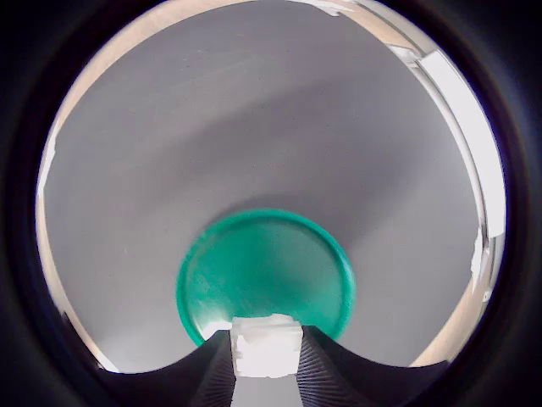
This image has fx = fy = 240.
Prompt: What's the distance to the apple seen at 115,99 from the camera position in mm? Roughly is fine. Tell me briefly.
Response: I can't find the apple in this picture.

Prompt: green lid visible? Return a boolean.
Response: True

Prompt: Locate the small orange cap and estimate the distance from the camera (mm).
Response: The camera can't see the small orange cap from here.

